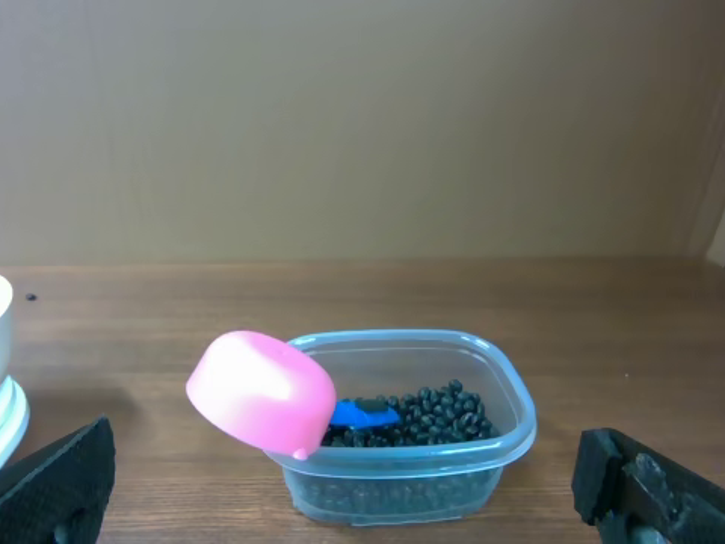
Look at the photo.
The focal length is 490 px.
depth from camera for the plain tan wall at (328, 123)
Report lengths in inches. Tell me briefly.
Around 22.4 inches.
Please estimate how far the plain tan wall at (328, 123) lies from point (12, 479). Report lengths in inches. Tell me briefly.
About 21.2 inches, straight-line.
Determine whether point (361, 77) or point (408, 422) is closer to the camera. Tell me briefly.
Looks like point (408, 422).
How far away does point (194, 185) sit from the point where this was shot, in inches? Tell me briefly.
Close to 23.1 inches.
